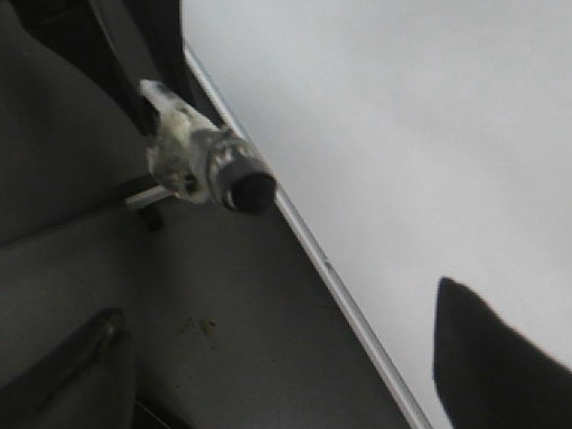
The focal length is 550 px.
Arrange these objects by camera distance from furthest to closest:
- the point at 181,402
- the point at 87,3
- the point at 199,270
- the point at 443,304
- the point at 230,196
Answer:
the point at 199,270 > the point at 181,402 > the point at 87,3 > the point at 230,196 > the point at 443,304

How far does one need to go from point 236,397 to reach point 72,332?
383 millimetres

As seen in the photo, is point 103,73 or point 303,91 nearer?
point 103,73

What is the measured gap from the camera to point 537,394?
0.253ft

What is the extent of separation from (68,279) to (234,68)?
2.781 ft

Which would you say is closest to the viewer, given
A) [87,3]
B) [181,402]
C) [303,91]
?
[87,3]

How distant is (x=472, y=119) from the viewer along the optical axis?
14.88 inches

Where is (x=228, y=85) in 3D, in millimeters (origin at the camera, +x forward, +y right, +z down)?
(599, -63, -141)

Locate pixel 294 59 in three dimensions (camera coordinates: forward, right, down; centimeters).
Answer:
(51.6, 0.8, -14.6)

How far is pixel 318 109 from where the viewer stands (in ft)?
1.62

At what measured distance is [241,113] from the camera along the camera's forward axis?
1.917 ft

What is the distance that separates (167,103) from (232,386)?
0.97m

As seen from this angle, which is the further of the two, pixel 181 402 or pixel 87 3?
pixel 181 402

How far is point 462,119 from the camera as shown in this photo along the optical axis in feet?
1.26

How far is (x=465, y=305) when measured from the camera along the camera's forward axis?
10.7 cm

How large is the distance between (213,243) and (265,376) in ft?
1.09

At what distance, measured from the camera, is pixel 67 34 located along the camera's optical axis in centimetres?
19.6

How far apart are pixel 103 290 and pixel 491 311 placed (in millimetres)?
1226

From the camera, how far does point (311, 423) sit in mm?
1067

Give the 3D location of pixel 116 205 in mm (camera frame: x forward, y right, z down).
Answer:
(1354, -416, -22)

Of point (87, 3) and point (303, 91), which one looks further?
point (303, 91)

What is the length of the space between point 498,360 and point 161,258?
123.3cm

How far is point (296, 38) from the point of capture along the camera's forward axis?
1.681 feet
